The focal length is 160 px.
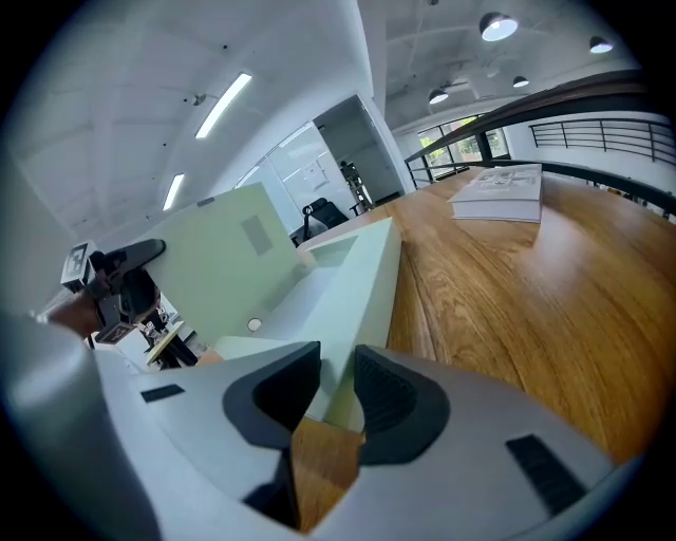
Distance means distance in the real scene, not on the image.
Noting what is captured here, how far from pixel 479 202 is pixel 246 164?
4.017 metres

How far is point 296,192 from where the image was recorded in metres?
2.951

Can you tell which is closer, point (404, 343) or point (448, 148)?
point (404, 343)

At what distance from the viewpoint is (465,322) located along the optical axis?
4.81 inches

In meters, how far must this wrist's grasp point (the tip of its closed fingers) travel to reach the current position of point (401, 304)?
0.120

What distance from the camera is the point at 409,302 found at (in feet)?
0.608

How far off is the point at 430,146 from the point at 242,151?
3.554 m

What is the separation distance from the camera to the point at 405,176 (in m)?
2.378

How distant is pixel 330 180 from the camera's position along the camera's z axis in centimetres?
269.9

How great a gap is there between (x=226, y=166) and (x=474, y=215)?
4.510 m

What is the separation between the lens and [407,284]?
8.42 inches

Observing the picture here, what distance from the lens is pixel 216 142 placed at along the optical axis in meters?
2.491

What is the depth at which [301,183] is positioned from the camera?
2.830 metres

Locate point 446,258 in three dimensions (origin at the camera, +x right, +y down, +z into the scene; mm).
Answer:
(158, -11, 208)

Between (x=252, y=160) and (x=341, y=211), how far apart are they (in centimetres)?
222.4

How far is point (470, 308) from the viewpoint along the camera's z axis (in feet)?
0.426

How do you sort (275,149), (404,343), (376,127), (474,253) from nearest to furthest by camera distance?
1. (404,343)
2. (474,253)
3. (376,127)
4. (275,149)

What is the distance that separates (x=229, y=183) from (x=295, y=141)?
6.413 ft

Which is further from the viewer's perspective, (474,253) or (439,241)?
(439,241)

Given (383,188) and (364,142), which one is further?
(383,188)

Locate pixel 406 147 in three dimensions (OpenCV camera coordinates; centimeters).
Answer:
(221.8, -393.4, 431.4)

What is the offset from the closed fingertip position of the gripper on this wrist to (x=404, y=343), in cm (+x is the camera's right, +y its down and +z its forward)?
(7.3, 2.6, 3.8)

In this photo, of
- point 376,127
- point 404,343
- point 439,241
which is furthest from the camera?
point 376,127

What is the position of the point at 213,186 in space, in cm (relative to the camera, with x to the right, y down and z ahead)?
(-323.1, -205.2, 321.1)

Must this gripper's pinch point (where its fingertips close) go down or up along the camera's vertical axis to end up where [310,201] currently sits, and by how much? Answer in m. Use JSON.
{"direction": "up", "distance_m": 1.335}

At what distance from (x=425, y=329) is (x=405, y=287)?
0.075 metres

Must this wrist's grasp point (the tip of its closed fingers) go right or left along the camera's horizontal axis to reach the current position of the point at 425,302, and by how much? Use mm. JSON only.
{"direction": "right", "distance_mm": 108}
